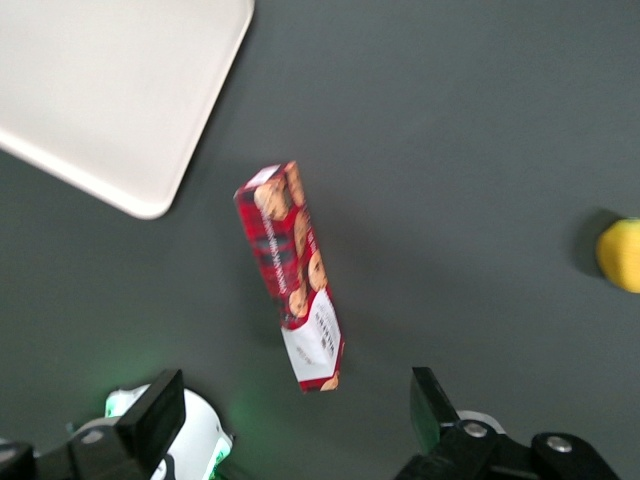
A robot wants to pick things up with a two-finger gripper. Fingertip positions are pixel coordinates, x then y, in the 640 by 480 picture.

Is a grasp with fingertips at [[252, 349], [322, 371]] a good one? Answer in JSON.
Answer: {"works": false, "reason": "finger_hits_object"}

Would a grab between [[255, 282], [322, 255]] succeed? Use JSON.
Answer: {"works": true}

